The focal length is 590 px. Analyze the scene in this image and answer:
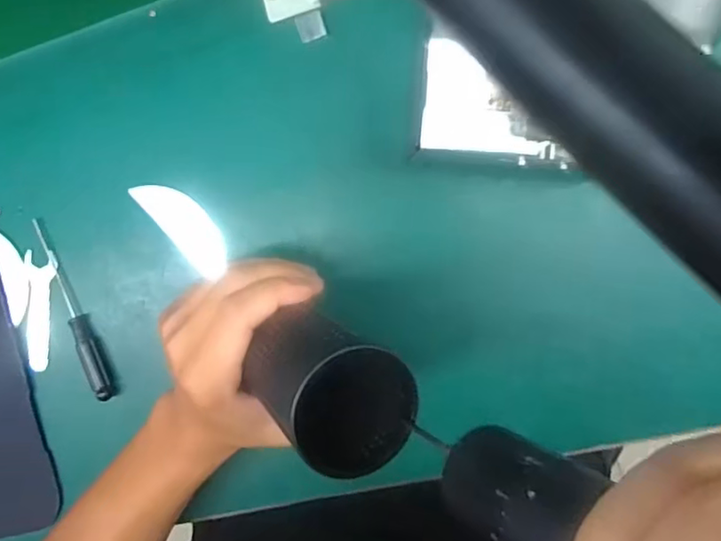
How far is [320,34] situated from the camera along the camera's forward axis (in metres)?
0.37

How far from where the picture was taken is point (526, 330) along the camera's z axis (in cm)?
39.2

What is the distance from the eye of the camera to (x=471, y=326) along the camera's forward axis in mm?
397

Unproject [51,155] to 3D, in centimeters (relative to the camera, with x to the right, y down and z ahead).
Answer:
(-21.7, -8.1, 38.3)

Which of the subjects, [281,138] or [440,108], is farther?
[281,138]

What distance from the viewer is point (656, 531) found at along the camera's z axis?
0.14 metres

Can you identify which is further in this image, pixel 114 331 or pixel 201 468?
pixel 114 331

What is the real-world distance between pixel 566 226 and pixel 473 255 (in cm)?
5.4

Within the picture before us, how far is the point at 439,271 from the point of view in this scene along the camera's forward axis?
397 mm

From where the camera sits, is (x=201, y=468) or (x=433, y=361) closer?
(x=201, y=468)

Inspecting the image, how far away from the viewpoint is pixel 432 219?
15.47 inches

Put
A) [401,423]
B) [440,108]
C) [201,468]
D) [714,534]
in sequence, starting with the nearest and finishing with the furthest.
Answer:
[714,534], [401,423], [440,108], [201,468]

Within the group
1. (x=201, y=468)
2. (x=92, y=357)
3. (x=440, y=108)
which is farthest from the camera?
(x=92, y=357)

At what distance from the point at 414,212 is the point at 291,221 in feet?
0.26

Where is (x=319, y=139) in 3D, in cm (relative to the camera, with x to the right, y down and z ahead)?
(-2.8, -8.5, 38.5)

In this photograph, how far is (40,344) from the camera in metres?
0.38

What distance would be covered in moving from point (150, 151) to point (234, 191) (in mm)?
68

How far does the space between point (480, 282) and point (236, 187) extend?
0.553 ft

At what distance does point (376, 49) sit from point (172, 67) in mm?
138

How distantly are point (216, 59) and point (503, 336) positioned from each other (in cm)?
25.7

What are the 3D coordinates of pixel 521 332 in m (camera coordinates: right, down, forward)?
(0.095, 0.037, 0.392)

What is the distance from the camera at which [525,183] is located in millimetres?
384

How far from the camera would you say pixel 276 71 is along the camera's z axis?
0.38m
